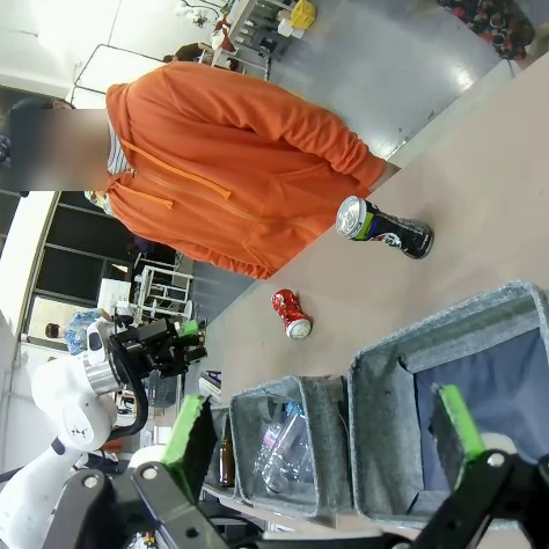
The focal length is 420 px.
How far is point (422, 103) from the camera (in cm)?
210.4
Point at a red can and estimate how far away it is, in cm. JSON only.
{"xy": [297, 323], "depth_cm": 81.4}
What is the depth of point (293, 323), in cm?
81.4
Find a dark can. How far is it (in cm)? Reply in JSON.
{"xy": [361, 221], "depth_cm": 51.7}
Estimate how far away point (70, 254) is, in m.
5.60
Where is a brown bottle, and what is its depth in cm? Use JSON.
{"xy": [222, 476], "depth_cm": 94.8}
